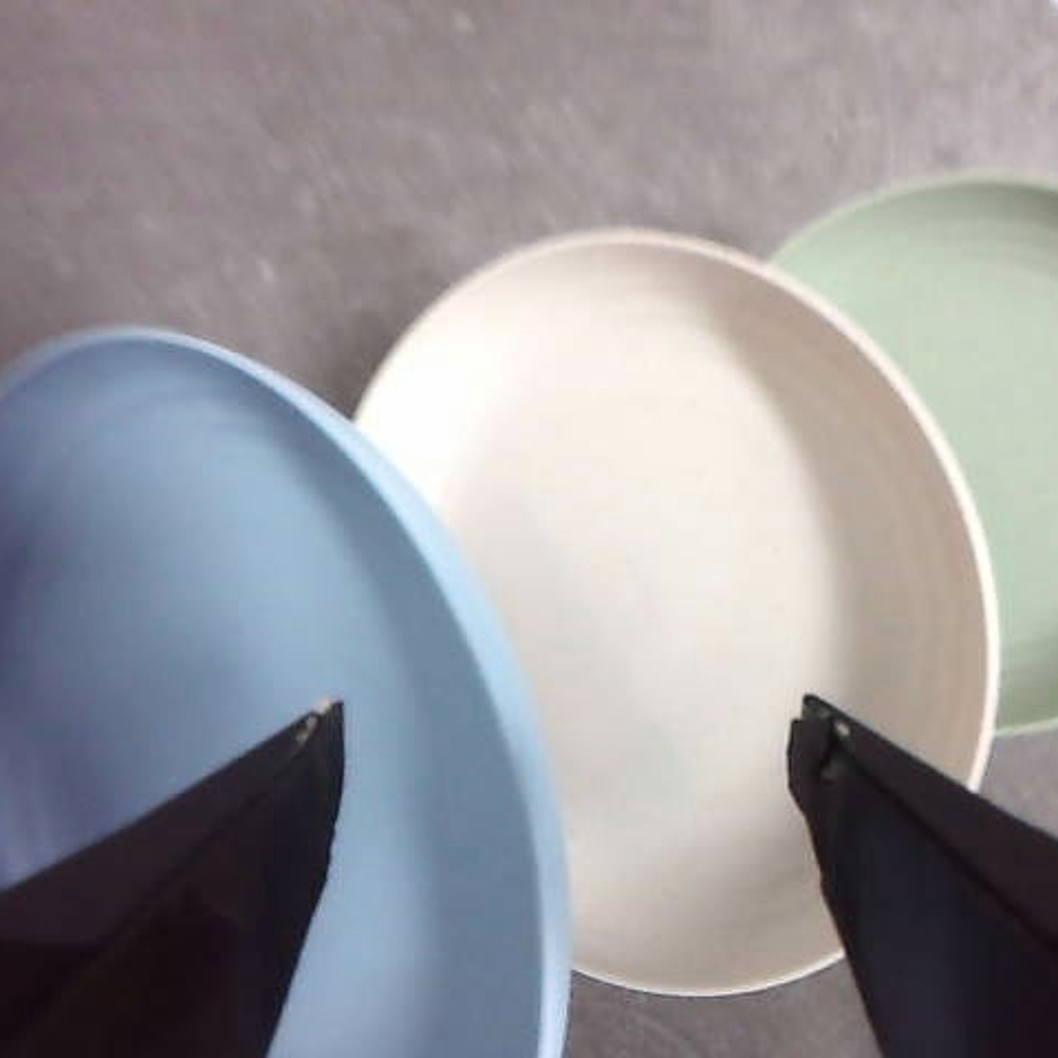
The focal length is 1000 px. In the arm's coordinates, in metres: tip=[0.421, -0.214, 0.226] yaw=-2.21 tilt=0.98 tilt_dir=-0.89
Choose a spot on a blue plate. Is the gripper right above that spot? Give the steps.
Blue plate: at (170, 556)
Going straight down, the gripper lands at: (454, 854)
Offset right in the picture ≈ -0.062 m
Offset up in the picture ≈ 0.073 m
Picture right, in the arm's axes = (cos(yaw), sin(yaw)) = (cos(-2.21), sin(-2.21)) = (-0.597, -0.803)
Picture up, in the arm's axes = (-sin(yaw), cos(yaw)) = (0.803, -0.597)
Move = offset right × picture right + offset up × picture up = -0.062 × (-0.597, -0.803) + 0.073 × (0.803, -0.597) = (0.096, 0.006) m
New position = tip + move = (0.421, -0.214) + (0.096, 0.006) = (0.517, -0.208) m
Length of the move = √(0.096² + 0.006²) = 0.096 m
Lined up (within 0.02 m)? 0.096 ≥ 0.02, so no
